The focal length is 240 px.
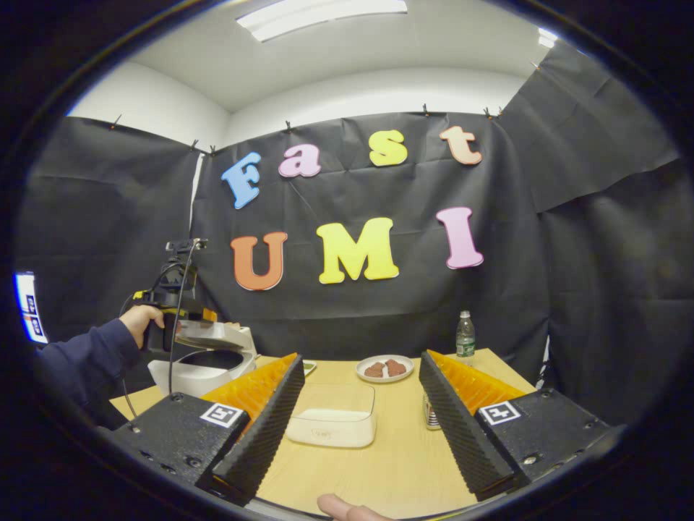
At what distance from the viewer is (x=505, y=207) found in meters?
0.896

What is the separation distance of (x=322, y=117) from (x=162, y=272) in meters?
1.268

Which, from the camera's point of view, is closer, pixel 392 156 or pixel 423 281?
pixel 423 281

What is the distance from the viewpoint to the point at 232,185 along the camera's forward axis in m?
1.128

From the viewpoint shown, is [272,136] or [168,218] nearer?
[168,218]

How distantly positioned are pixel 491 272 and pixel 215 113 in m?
2.760

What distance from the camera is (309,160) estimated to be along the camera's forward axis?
1.093 m

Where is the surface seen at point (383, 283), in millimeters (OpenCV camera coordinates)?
(157, 111, 984)

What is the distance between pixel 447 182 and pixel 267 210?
2.943 feet

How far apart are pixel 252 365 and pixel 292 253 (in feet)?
2.103

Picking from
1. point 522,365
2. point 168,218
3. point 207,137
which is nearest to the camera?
point 522,365

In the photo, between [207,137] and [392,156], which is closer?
[392,156]

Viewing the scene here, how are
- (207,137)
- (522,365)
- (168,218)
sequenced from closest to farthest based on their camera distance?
(522,365) → (168,218) → (207,137)

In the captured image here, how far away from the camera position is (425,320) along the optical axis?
92.0 cm

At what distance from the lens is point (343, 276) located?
101.9 cm

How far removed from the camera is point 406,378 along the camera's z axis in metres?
0.621

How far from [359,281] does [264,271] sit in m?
0.454

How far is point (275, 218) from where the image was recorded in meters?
1.088

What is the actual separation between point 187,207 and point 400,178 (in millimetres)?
1159

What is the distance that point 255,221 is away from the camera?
1098 mm

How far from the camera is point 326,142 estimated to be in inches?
43.10

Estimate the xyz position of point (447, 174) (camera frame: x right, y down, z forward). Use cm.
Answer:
(48.1, -47.7, 97.4)

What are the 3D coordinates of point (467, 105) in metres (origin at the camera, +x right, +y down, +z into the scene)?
(0.776, -1.178, 1.043)
